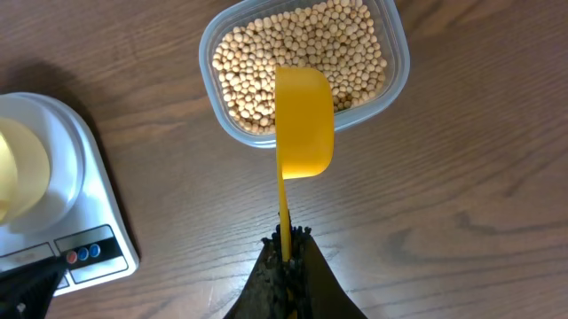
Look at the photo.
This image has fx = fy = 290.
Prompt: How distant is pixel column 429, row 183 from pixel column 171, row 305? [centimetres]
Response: ~31 cm

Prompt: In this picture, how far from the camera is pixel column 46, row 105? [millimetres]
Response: ~288 mm

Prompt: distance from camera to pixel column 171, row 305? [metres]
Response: ~0.32 m

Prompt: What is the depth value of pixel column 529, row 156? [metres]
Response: ~0.29 m

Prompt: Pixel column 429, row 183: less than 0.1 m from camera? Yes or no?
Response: No

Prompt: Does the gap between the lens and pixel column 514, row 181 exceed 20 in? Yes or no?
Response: No

